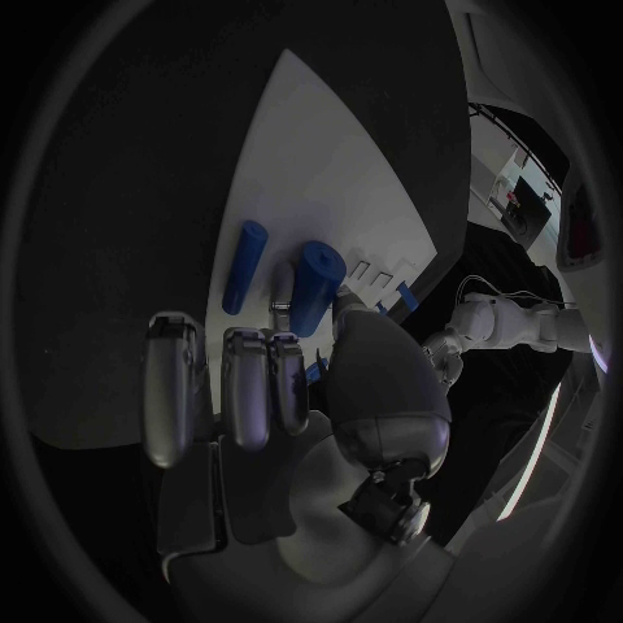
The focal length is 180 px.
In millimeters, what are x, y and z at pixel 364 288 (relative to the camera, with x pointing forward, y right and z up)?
(188, 64, 21)

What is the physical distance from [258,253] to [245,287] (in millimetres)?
20

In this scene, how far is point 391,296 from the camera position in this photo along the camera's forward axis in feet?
1.00

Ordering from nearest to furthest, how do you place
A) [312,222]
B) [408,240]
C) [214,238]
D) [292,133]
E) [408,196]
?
1. [292,133]
2. [214,238]
3. [312,222]
4. [408,196]
5. [408,240]

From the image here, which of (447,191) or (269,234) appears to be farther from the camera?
(447,191)

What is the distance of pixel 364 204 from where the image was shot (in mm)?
120

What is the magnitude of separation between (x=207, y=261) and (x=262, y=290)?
0.05 metres

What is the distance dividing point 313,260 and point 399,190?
9.9cm

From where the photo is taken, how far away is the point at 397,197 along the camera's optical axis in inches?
5.24

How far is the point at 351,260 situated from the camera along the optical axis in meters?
0.16

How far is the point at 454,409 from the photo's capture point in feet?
2.34

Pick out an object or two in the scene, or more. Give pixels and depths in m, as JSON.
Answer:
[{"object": "thick blue cylinder", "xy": [314, 290], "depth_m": 0.112}]

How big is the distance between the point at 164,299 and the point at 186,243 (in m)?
0.04

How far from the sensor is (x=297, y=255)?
0.12 meters

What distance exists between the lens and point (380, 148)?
0.09 metres

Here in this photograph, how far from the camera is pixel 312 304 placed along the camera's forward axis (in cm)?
12.0

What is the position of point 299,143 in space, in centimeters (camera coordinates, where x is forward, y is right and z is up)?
(7.2, -0.4, 6.7)

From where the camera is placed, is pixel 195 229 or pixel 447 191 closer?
pixel 195 229
